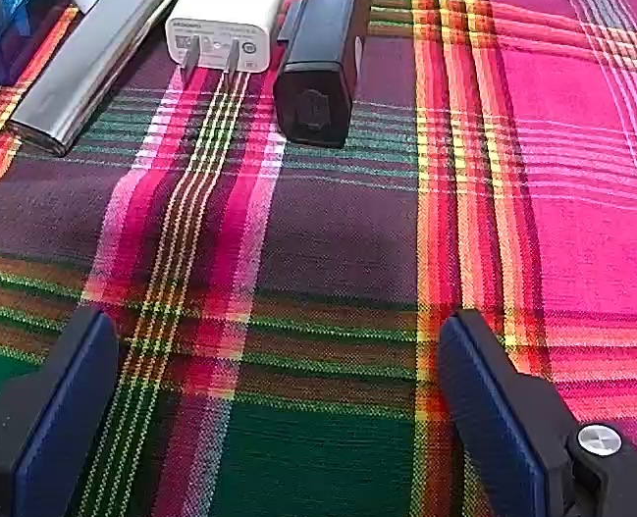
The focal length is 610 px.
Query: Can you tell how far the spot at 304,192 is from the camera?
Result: 151 mm
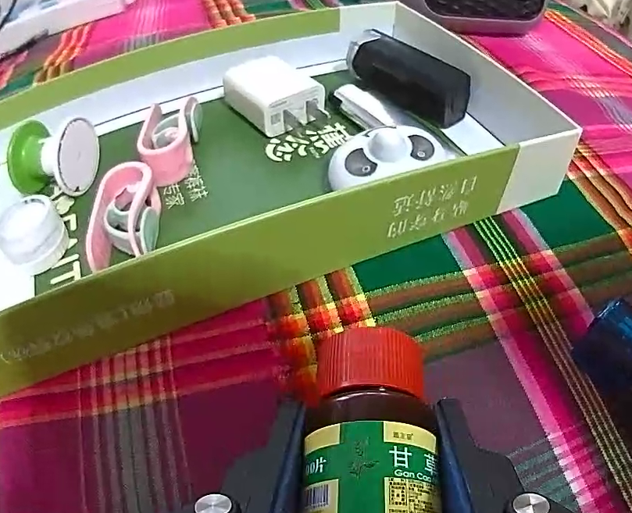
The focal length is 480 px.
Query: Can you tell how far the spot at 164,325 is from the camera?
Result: 142 mm
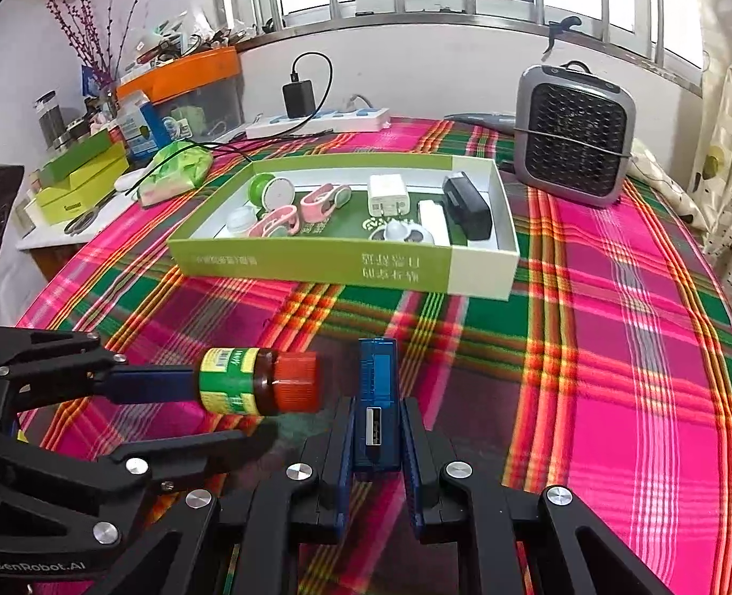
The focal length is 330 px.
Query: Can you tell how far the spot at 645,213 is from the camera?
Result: 264 mm
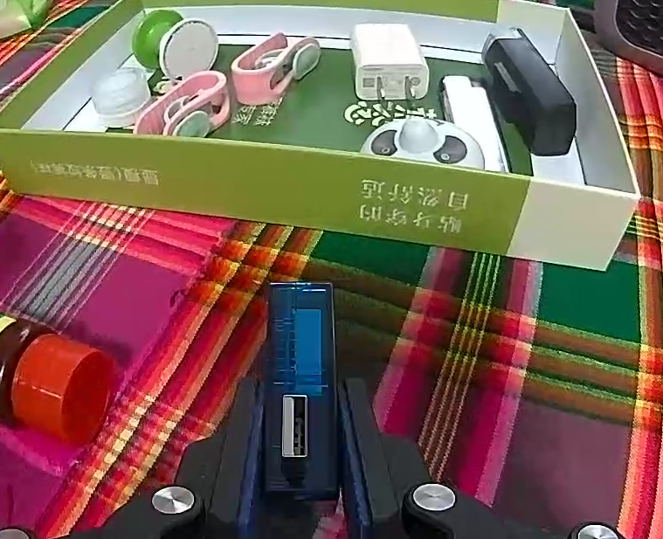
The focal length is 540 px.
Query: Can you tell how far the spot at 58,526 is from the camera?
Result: 118 mm
